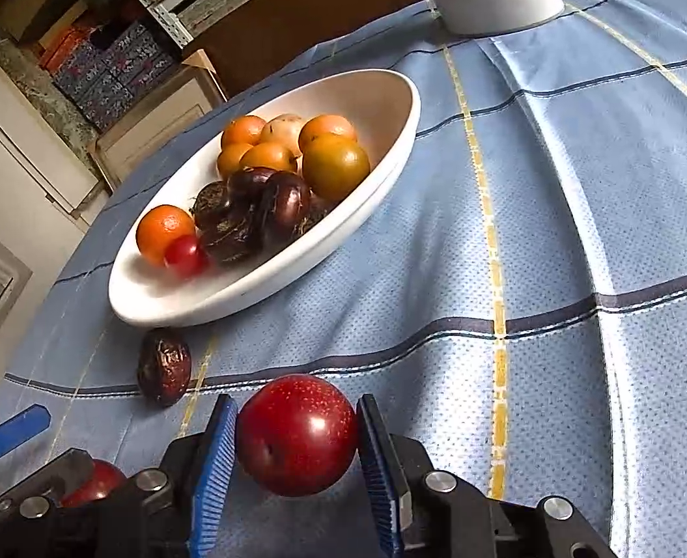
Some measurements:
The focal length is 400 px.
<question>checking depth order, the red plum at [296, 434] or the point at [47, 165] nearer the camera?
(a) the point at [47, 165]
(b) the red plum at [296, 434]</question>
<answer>b</answer>
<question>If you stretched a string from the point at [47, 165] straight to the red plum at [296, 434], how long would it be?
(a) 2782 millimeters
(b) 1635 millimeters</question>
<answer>b</answer>
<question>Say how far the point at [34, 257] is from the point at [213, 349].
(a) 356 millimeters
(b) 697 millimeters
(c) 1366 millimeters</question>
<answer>c</answer>
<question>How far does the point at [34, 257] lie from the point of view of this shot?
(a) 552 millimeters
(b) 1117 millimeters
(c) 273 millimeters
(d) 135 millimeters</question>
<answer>b</answer>
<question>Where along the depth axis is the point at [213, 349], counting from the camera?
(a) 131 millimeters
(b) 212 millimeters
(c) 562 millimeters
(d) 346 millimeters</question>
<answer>b</answer>
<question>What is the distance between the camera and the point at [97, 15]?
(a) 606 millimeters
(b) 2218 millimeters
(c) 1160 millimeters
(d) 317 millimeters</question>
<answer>c</answer>
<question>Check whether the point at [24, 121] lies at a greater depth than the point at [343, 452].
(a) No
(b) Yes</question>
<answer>b</answer>
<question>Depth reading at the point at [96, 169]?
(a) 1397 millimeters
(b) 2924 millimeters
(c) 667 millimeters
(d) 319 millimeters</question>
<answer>a</answer>
